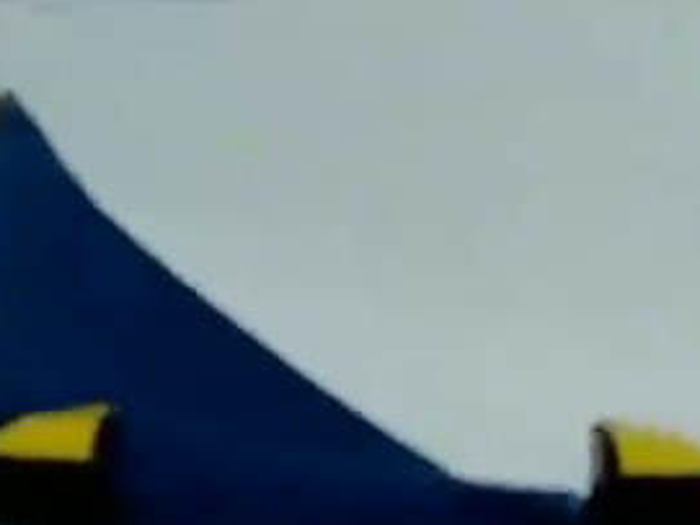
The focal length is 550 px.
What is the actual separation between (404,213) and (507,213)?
0.146ft

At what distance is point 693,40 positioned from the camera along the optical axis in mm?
304

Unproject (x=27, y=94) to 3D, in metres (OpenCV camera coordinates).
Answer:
(-0.201, -0.097, 0.282)

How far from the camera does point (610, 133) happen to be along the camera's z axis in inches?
9.93

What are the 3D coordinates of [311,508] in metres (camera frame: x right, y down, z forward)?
(-0.011, 0.076, 0.156)

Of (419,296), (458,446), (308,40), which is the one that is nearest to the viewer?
(458,446)

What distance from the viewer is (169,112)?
10.55 inches

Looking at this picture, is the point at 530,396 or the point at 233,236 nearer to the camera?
the point at 530,396

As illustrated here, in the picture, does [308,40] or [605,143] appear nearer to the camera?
[605,143]

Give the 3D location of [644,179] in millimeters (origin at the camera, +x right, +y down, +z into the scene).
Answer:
(143, -35, 234)

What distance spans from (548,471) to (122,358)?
154mm

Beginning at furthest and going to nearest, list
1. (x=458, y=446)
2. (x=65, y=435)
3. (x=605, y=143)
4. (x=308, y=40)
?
(x=308, y=40) → (x=605, y=143) → (x=458, y=446) → (x=65, y=435)

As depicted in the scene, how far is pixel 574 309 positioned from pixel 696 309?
0.057 meters

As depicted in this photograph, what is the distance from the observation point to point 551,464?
0.166 meters

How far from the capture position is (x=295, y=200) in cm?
23.2

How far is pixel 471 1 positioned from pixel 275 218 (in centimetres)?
21.4

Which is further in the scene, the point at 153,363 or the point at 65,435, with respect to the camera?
the point at 153,363

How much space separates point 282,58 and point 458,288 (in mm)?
171

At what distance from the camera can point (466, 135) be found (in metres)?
0.253

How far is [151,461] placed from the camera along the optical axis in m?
0.164

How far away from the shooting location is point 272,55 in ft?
0.960

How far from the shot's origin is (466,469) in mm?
168

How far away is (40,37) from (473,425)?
1.207ft
